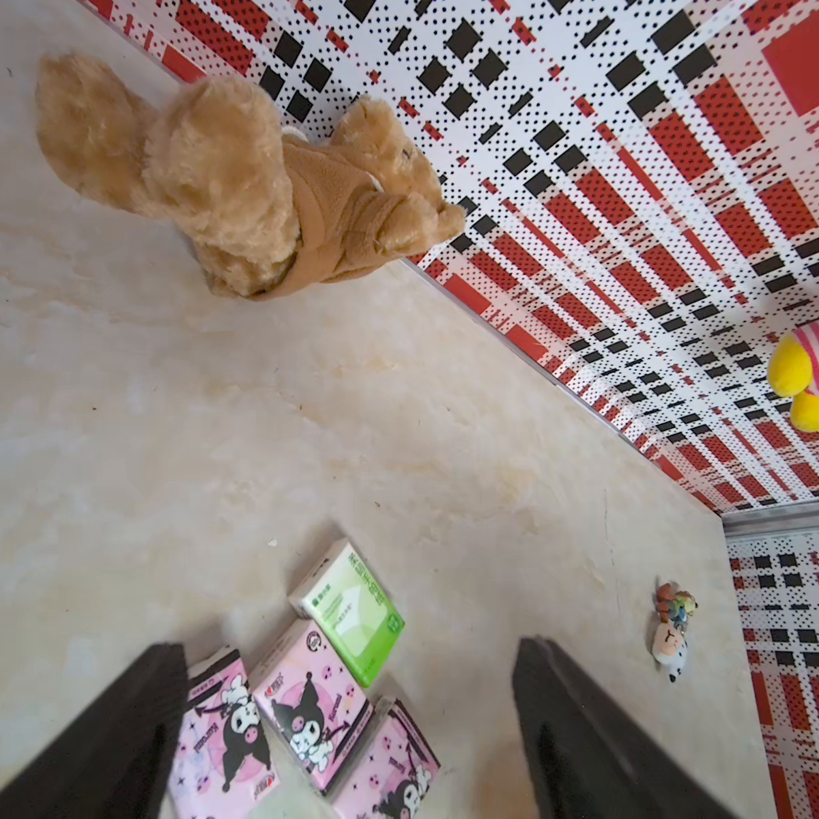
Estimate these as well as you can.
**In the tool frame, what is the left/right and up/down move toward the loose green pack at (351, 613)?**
0.1 in right and 6.8 in down.

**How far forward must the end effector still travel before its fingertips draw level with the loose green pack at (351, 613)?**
About 6.2 in.

